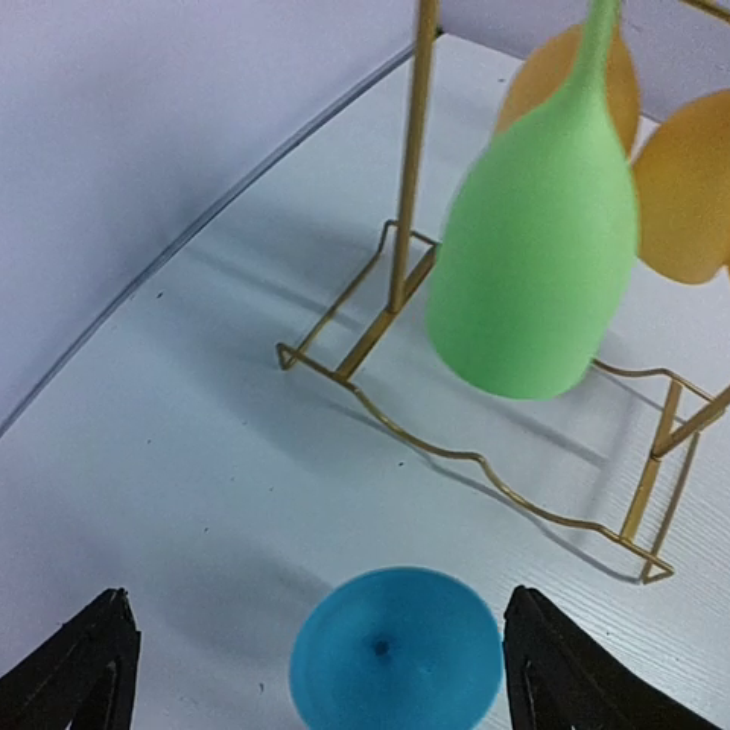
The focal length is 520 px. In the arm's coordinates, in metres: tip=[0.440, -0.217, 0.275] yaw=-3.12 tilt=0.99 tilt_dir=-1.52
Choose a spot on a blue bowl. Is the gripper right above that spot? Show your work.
Blue bowl: at (364, 642)
Spot straight below the gripper: (339, 631)
Gap right in the image ~ 0.011 m
Gap up in the image ~ -0.005 m
Image right, in the arm's axes = (cos(yaw), sin(yaw)) = (cos(-3.12), sin(-3.12)) = (-1.000, -0.022)
Image up, in the arm's axes = (-sin(yaw), cos(yaw)) = (0.022, -1.000)
Move = gap right * image right + gap up * image up = 0.011 * (-1.000, -0.022) + (-0.005) * (0.022, -1.000) = (-0.011, 0.005) m
New position = tip + move = (0.440, -0.217) + (-0.011, 0.005) = (0.429, -0.212) m
Length of the move = sqrt((-0.011)**2 + 0.005**2) = 0.012 m
Lined up (within 0.02 m)? 0.012 < 0.02, so yes
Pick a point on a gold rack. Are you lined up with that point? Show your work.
Gold rack: at (706, 417)
Spot straight below the gripper: (339, 631)
Gap right in the image ~ 0.233 m
Gap up in the image ~ 0.101 m
Image right, in the arm's axes = (cos(yaw), sin(yaw)) = (cos(-3.12), sin(-3.12)) = (-1.000, -0.022)
Image up, in the arm's axes = (-sin(yaw), cos(yaw)) = (0.022, -1.000)
Move = gap right * image right + gap up * image up = 0.233 * (-1.000, -0.022) + 0.101 * (0.022, -1.000) = (-0.231, -0.106) m
New position = tip + move = (0.440, -0.217) + (-0.231, -0.106) = (0.209, -0.323) m
Length of the move = sqrt((-0.231)**2 + (-0.106)**2) = 0.254 m
Lined up (within 0.02 m)? 0.254 >= 0.02, so no
